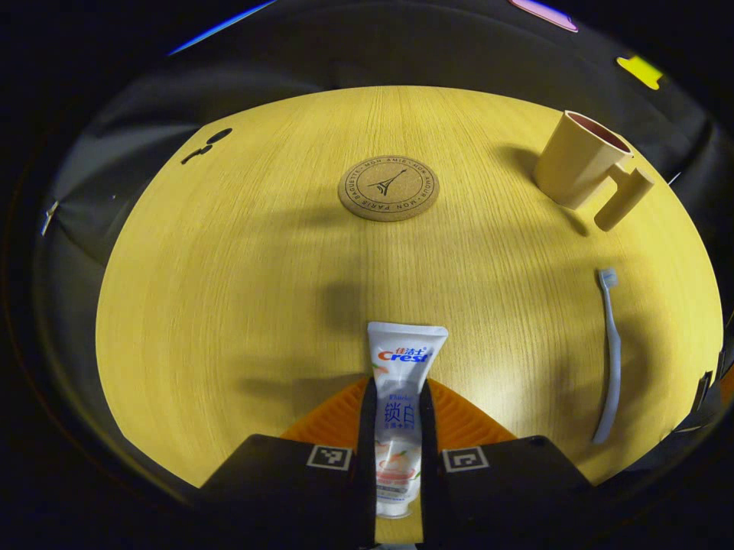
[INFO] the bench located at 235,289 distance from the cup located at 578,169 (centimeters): 30.6
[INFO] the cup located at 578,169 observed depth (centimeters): 13.1
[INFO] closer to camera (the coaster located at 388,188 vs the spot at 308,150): coaster located at 388,188
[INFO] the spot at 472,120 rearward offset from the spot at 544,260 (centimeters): 9.7
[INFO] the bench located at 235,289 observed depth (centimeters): 17.1
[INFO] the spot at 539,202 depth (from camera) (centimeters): 18.2
